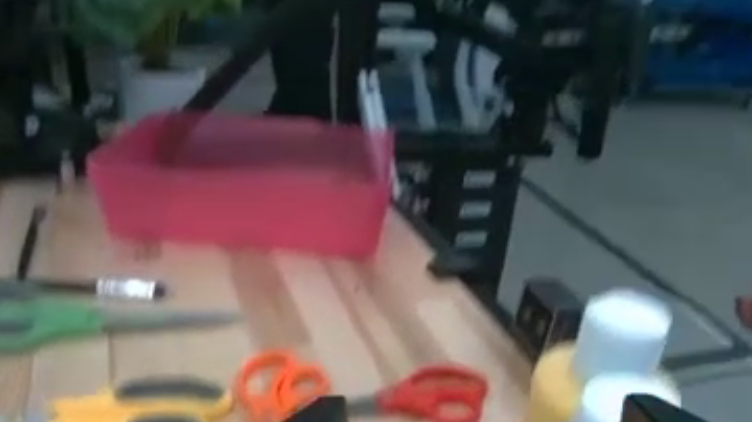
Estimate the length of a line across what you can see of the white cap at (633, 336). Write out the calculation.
Actual span ≈ 2.8 cm
Endpoints: (577, 336), (667, 336)
Span in the image = 667 − 577 = 90 px
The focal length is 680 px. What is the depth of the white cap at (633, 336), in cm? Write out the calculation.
Distance from the camera = focal length × actual span / span in the image = 680 × 2.8 / 90 = 21.2 cm
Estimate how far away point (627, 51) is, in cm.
72.6
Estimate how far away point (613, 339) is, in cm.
21.0
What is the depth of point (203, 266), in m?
0.57
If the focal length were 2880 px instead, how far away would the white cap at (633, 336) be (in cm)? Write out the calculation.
Distance from the camera = focal length × actual span / span in the image = 2880 × 2.8 / 90 = 89.6 cm
